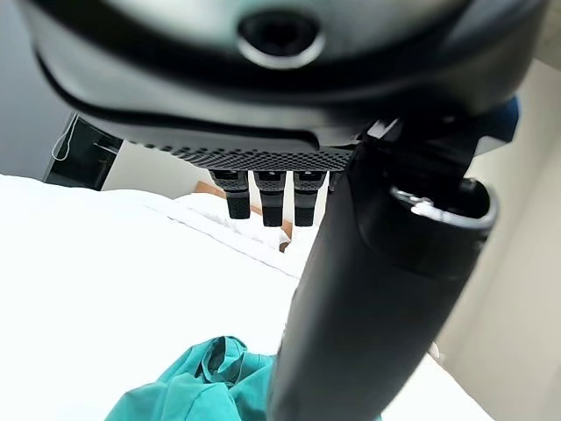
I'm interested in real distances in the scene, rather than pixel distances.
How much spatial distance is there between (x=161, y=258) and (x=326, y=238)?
53.3cm

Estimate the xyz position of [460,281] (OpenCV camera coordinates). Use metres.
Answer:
(0.041, 0.015, 0.065)

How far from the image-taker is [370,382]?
7.6 centimetres

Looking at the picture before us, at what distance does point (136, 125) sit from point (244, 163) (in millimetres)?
35

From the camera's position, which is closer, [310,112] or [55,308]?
[310,112]

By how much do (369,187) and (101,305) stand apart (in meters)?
0.374

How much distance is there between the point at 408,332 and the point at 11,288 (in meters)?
0.391

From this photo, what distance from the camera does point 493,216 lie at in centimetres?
6.1

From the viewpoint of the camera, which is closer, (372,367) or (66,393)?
(372,367)

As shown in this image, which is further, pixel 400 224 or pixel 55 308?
pixel 55 308

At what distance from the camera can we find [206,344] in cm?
27.1

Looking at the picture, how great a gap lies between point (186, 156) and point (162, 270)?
46.6 centimetres

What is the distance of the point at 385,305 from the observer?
68 mm

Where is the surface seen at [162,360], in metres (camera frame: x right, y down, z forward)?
(-0.138, 0.147, 0.282)

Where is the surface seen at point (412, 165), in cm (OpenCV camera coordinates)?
(2.7, -1.3, 6.0)

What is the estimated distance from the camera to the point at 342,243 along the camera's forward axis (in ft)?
0.235

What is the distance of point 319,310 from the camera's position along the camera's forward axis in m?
0.077

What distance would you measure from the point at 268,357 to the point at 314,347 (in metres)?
0.227

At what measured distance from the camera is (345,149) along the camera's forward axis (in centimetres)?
7.3

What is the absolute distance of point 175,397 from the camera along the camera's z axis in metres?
0.169

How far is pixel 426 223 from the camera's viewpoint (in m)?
0.061

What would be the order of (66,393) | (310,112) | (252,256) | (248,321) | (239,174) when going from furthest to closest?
1. (252,256)
2. (248,321)
3. (66,393)
4. (239,174)
5. (310,112)

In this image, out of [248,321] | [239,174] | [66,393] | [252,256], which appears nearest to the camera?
[239,174]
